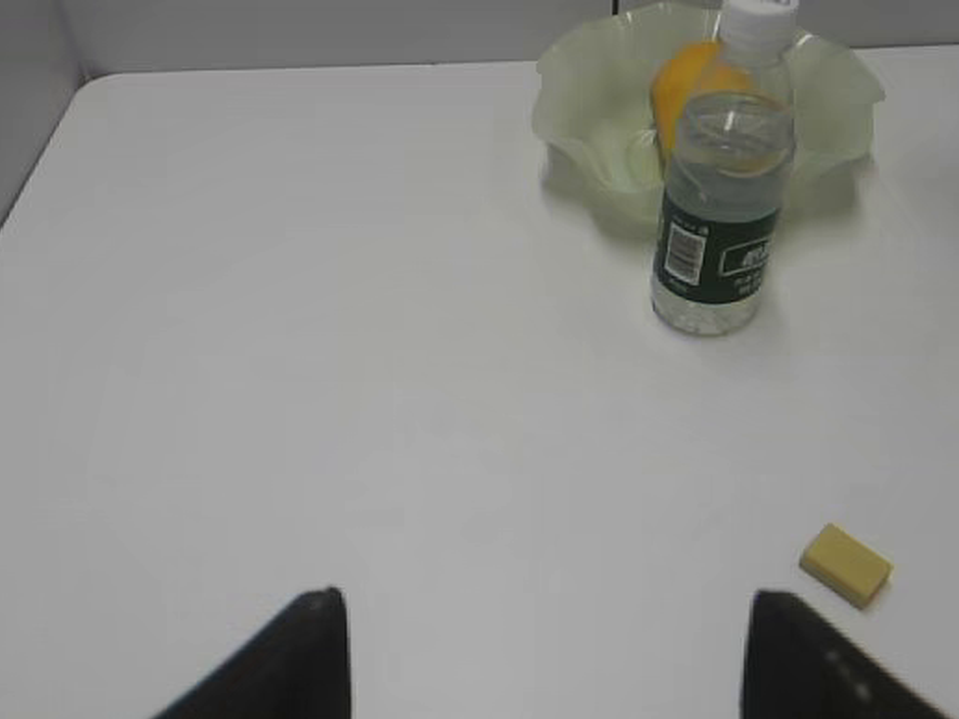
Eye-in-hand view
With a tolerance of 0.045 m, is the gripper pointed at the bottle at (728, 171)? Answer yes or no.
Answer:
no
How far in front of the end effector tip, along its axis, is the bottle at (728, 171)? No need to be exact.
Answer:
0.33 m
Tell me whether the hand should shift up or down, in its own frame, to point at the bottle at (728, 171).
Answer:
up
